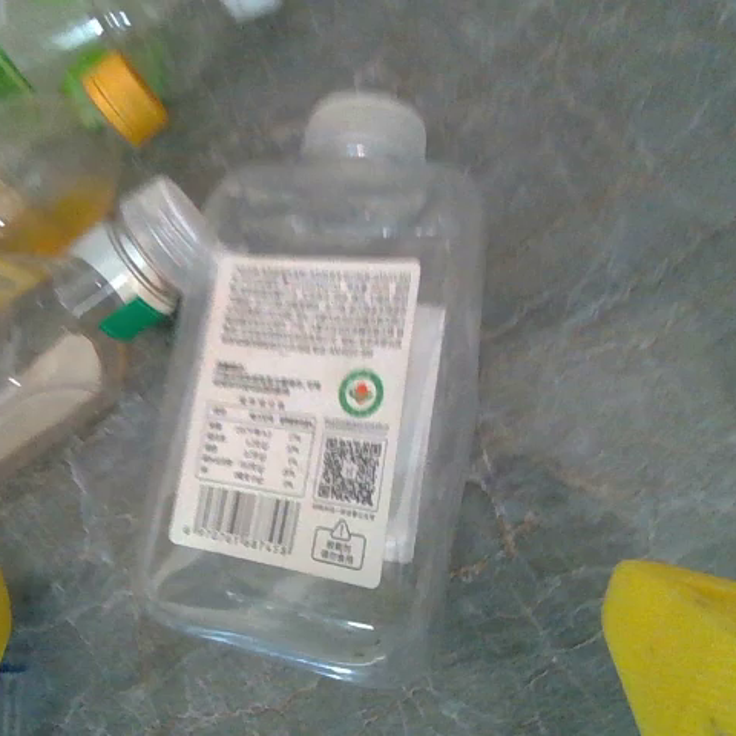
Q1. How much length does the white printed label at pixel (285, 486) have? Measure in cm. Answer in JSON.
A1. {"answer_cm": 8.3}

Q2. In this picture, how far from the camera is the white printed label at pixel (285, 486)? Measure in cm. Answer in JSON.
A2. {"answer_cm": 15.8}

